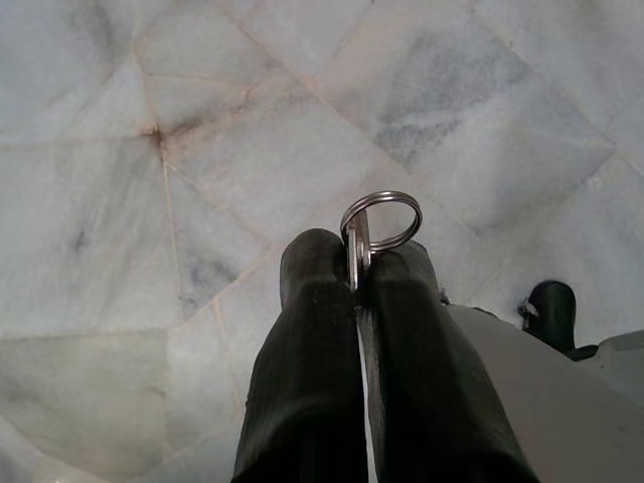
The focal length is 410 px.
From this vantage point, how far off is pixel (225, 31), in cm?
Approximately 66.8 cm
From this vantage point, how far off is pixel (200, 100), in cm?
Approximately 67.4 cm
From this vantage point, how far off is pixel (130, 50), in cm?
Approximately 67.9 cm
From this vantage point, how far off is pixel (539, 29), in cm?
Approximately 64.4 cm
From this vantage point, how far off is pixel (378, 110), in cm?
Approximately 65.8 cm
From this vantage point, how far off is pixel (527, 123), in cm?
Approximately 64.8 cm
